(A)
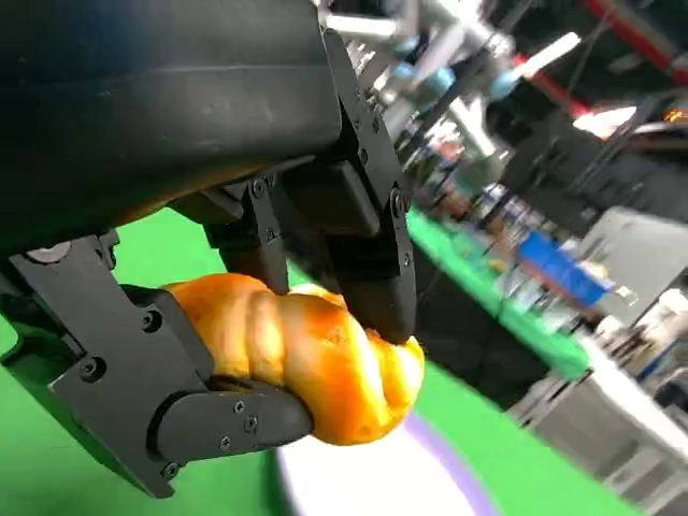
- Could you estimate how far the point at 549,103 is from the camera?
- 5.08m
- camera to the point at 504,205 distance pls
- 2.44m
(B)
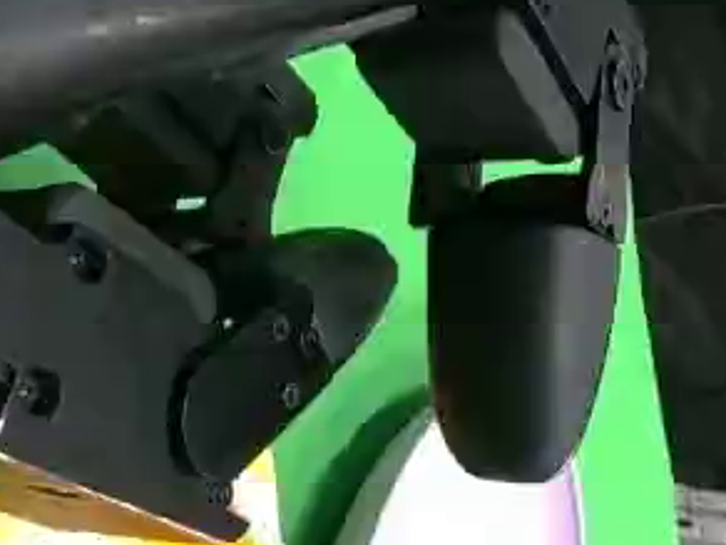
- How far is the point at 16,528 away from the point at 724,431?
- 1.05m
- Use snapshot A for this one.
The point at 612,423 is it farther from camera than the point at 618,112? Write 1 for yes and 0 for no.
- 0
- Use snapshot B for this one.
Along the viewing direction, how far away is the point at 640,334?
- 0.58m
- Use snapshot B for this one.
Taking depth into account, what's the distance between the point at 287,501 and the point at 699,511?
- 1.00m
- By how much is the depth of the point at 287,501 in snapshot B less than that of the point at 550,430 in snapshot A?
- 0.91m
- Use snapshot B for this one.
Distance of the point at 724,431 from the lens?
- 1.08m
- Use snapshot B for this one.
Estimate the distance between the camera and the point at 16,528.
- 0.15m
